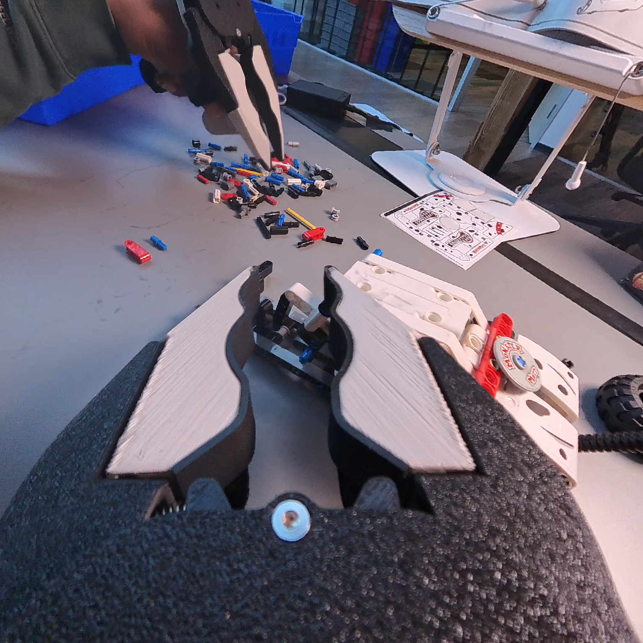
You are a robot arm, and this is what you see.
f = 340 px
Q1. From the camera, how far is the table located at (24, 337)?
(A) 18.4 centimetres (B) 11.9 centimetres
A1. (A) 18.4 centimetres

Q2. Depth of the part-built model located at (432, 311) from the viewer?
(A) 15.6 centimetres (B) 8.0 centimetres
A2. (A) 15.6 centimetres

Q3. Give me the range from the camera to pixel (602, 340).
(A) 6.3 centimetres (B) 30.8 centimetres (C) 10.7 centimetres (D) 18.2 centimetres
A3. (B) 30.8 centimetres

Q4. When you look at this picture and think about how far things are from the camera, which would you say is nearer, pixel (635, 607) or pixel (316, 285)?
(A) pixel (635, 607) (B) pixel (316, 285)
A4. (A) pixel (635, 607)

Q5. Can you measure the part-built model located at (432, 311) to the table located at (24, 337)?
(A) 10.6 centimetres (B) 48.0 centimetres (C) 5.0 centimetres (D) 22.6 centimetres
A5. (D) 22.6 centimetres

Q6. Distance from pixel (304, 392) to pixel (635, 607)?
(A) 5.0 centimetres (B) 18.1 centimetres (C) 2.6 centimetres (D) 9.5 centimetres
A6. (B) 18.1 centimetres

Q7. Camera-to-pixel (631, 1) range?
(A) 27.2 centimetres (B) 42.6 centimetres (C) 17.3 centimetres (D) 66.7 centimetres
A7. (A) 27.2 centimetres

